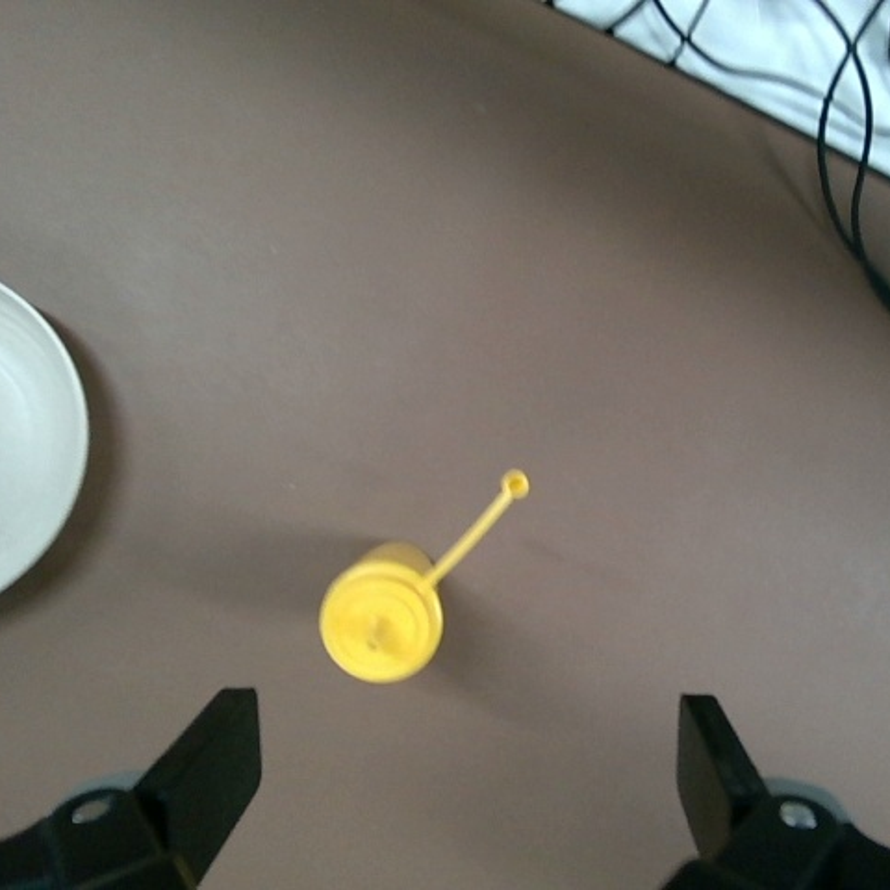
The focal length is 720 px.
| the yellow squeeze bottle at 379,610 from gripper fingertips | 4.6 inches. |
